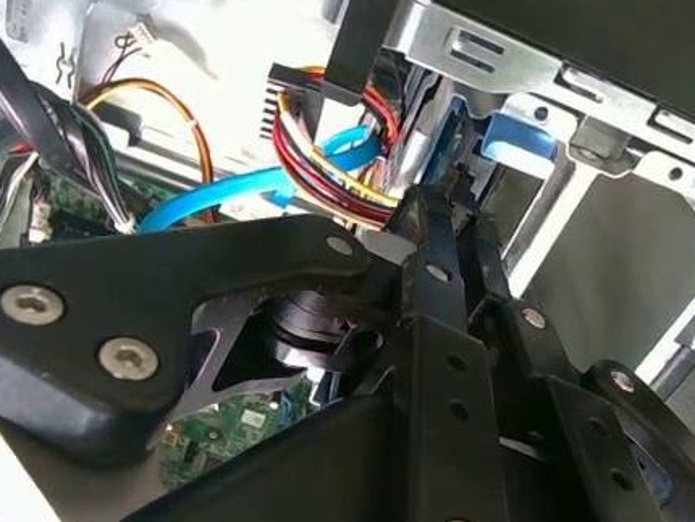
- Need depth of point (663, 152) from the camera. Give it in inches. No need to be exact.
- 6 inches
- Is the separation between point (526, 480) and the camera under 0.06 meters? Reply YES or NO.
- NO
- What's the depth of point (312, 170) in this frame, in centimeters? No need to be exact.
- 16 centimeters
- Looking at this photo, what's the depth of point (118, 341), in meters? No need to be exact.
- 0.07 meters
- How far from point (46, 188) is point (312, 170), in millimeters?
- 213 millimeters
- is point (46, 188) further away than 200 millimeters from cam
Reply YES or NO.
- YES
